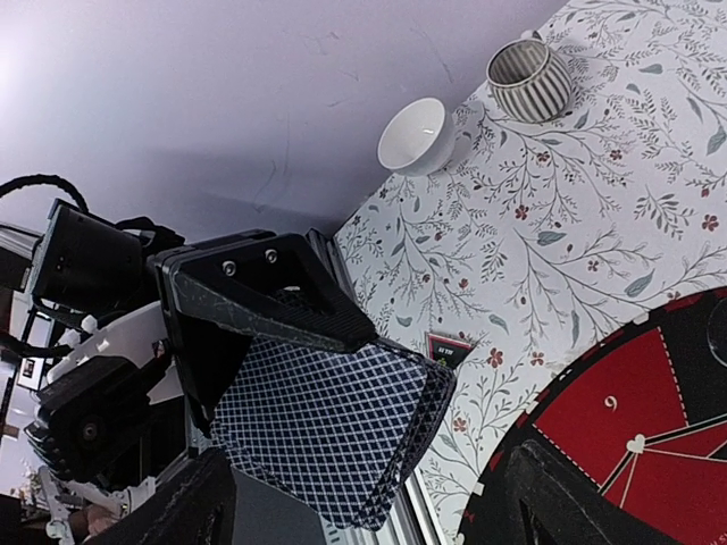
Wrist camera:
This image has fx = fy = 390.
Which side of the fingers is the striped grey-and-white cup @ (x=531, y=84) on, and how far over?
Right: 7.2 inches.
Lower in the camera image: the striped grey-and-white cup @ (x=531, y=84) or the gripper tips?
The gripper tips.
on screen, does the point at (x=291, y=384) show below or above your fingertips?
Above.
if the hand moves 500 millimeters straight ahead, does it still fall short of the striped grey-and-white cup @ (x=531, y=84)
Nope.
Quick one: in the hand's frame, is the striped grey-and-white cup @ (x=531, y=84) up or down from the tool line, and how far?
Up: 4.6 inches.
